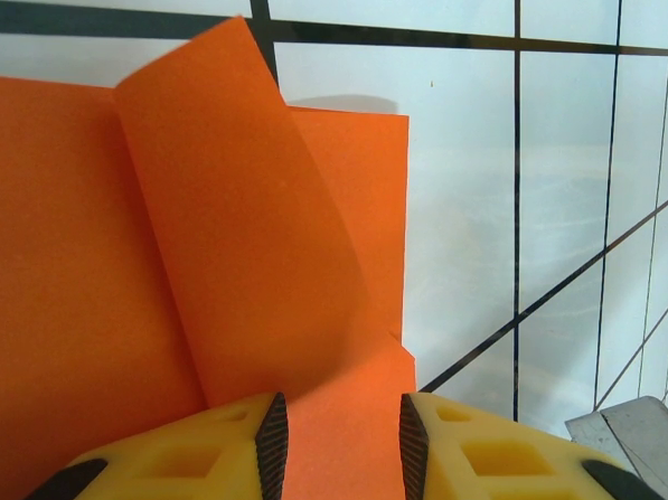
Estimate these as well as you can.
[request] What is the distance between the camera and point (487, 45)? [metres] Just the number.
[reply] 0.133
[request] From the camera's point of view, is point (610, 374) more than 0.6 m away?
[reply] no
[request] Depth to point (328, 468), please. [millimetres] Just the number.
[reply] 106
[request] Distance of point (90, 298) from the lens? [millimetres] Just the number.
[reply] 69
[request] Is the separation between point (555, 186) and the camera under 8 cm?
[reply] no
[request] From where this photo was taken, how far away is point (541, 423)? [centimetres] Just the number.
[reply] 20.6
